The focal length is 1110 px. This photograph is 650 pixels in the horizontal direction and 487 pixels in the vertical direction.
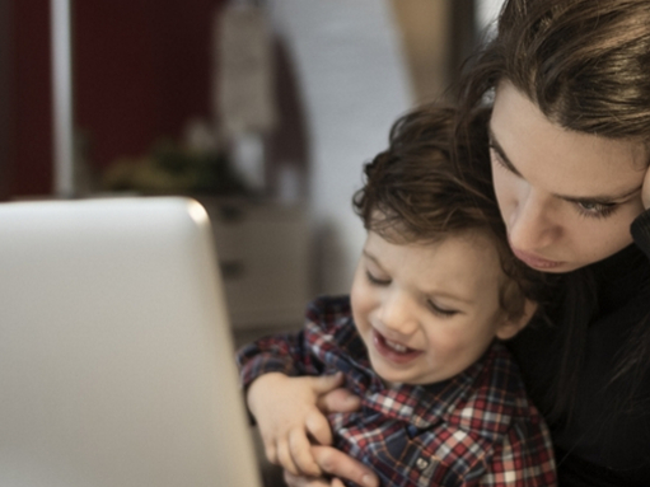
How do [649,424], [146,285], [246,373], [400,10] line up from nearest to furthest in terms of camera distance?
[146,285] < [649,424] < [246,373] < [400,10]

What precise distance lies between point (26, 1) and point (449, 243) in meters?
3.08

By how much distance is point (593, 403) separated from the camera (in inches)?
41.4

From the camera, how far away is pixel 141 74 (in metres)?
4.22

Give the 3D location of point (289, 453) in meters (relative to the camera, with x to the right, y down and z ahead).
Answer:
(-0.03, 0.21, 1.10)

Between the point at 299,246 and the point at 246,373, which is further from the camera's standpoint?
the point at 299,246

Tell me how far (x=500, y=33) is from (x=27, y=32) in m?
3.14

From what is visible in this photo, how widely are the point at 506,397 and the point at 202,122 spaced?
3.43m

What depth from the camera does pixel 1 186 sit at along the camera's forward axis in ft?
12.1

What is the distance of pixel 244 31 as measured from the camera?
420cm

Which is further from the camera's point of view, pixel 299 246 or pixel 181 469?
pixel 299 246

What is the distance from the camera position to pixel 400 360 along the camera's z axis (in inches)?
41.5

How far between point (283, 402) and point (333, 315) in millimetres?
210

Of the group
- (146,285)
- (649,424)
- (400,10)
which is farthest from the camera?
(400,10)

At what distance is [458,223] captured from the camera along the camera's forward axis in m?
1.05

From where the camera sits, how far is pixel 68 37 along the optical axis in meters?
3.44

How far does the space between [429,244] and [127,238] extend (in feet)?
1.77

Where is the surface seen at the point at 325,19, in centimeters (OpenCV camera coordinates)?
(0, -86, 429)

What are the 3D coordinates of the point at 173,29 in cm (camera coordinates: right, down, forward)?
(-58, -82, 433)

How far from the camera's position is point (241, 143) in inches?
176

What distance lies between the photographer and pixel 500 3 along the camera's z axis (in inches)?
39.4

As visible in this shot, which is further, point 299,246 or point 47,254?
point 299,246

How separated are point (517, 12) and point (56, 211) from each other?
48 centimetres
